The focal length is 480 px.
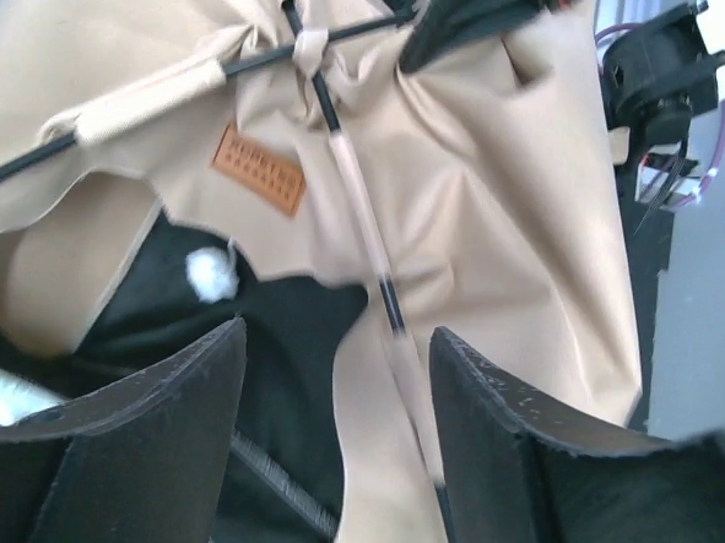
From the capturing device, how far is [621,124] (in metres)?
0.409

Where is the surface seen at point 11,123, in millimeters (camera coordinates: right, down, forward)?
(-181, -77, 244)

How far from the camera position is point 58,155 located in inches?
9.17

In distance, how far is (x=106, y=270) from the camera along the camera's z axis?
388 mm

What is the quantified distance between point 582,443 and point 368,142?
23.5cm

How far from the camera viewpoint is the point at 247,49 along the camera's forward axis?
241mm

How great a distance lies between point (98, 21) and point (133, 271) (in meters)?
0.198

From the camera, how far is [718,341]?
1.468 ft

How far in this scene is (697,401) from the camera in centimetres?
42.8

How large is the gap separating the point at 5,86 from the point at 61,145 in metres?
0.061

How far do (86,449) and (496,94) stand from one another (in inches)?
9.67

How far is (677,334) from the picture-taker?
17.59 inches

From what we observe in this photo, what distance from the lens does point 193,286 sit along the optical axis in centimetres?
39.5

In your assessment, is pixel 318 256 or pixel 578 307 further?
pixel 318 256

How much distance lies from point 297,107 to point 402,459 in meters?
0.192

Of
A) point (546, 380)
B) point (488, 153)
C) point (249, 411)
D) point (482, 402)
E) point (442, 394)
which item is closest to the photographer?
point (482, 402)

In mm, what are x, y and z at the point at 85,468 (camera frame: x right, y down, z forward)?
(-36, 26, 61)

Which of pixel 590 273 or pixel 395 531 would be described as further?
pixel 395 531

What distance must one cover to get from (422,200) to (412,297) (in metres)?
0.051

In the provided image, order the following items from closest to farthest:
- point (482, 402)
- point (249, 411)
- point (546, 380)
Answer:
point (482, 402)
point (546, 380)
point (249, 411)

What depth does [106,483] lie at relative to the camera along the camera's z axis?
0.218 feet

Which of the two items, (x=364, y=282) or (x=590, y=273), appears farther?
(x=364, y=282)

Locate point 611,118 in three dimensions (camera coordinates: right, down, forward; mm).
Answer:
(217, -134, 419)
